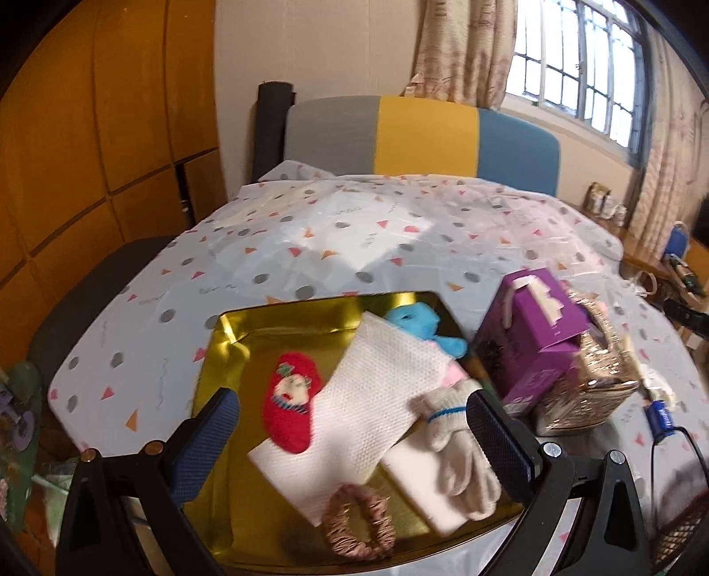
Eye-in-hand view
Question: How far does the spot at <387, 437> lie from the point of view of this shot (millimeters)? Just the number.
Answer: 224

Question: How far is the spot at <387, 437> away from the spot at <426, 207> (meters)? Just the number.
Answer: 0.675

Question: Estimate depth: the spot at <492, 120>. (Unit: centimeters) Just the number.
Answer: 75.2

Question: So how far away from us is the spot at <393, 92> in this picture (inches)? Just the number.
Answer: 36.3

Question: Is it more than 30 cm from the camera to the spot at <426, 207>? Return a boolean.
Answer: True

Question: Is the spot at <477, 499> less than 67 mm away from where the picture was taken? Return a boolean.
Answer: False

